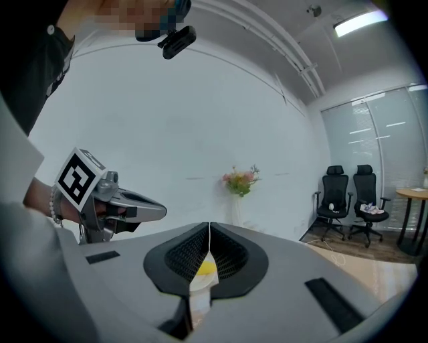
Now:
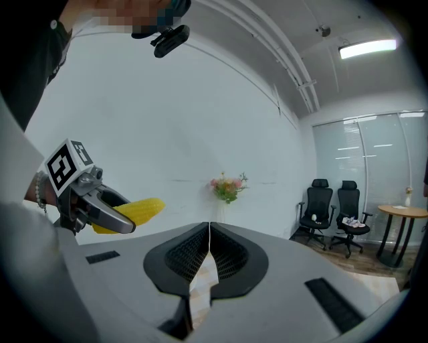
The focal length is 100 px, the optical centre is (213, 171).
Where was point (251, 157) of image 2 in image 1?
[261, 149]
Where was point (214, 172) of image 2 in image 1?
[226, 167]
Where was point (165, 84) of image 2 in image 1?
[167, 88]
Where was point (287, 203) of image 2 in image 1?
[302, 194]
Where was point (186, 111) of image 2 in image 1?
[191, 111]
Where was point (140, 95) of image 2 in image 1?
[145, 102]
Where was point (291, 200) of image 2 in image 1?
[306, 190]
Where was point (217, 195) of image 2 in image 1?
[230, 190]
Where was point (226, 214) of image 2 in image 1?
[240, 207]
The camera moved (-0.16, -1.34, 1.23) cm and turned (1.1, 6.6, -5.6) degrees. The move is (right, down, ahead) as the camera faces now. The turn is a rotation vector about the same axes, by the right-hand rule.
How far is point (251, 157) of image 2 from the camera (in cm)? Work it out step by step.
In image 1: (261, 149)
Lens distortion: small
Corrected for the turn = (261, 149) rotated by (-1.1, -6.6, 5.6) degrees = (249, 156)
Disparity in x = 249 - 251 = -2 px, too small to triangulate
Depth by eye ≈ 76.0 cm
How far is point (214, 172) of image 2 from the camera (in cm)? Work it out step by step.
In image 1: (226, 167)
Lens distortion: small
Corrected for the turn = (226, 167) rotated by (-1.1, -6.6, 5.6) degrees = (215, 170)
Disparity in y = 170 - 172 = -2 px, too small to triangulate
Depth by eye ≈ 58.2 cm
